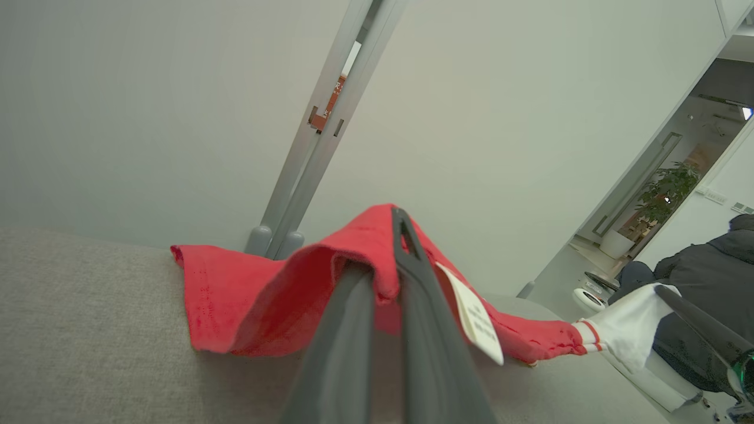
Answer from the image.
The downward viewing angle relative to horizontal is 16 degrees.
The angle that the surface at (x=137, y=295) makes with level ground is 0 degrees.
